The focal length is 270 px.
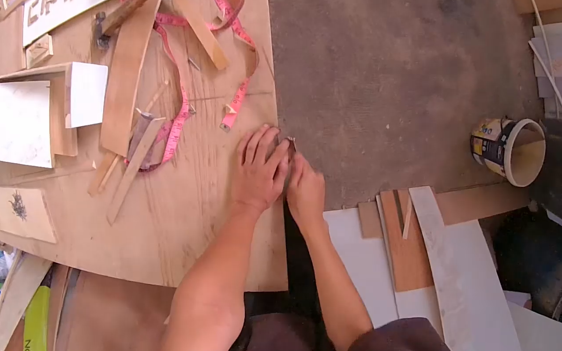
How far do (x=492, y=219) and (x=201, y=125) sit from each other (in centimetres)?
145.7

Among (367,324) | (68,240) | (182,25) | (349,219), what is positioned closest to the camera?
(367,324)

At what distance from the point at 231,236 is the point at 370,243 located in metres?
1.006

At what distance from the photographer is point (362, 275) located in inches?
44.13

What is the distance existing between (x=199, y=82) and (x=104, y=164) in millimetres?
289

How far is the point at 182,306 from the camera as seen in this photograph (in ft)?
0.746

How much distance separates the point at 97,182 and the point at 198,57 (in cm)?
37.5

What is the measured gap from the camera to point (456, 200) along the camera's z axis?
1.145 m

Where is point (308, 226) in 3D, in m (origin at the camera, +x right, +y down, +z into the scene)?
(0.048, 0.090, 0.467)

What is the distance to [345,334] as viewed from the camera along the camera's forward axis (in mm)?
378

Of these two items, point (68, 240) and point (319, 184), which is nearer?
point (319, 184)

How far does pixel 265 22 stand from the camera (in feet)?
1.450

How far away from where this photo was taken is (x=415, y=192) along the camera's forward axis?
127.1cm

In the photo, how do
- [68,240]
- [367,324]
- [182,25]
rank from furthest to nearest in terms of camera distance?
[68,240] > [182,25] > [367,324]

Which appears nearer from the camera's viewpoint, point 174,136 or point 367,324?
point 367,324

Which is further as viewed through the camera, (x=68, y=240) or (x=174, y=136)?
(x=68, y=240)

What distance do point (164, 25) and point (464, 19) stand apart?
62.96 inches

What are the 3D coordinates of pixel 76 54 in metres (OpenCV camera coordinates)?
(-0.474, -0.265, 0.444)

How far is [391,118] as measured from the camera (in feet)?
4.147

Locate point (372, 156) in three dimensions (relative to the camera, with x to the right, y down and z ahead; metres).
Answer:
(0.454, -0.088, 1.291)

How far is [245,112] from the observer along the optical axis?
0.484 metres

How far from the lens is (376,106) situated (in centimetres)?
126.5

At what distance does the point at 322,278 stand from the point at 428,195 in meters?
1.064
